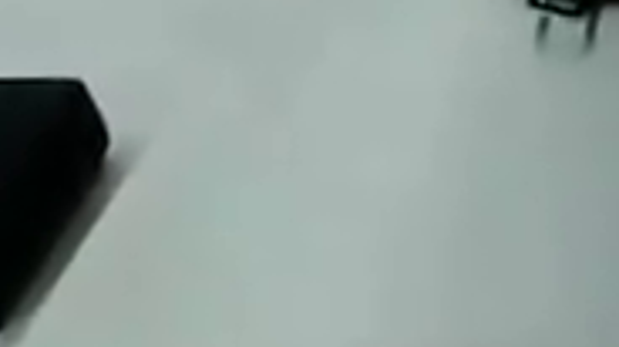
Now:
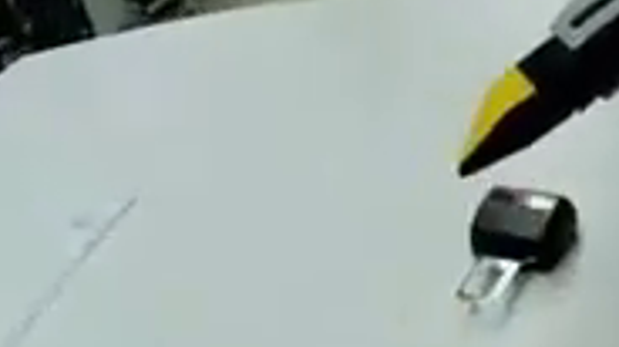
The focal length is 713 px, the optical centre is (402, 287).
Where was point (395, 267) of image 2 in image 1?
out of view
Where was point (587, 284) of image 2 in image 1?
out of view
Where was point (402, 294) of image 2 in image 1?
out of view
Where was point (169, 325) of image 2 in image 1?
out of view
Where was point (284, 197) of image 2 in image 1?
out of view
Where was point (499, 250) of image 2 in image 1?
out of view
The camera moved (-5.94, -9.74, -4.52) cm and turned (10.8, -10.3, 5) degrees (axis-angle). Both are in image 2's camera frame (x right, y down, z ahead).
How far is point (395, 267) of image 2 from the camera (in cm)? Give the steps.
Same point in image 1: out of view, so can't triangulate
Depth ~ 40.6 cm
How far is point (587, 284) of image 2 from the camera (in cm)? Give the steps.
Same point in image 1: out of view, so can't triangulate
Depth ~ 36.4 cm
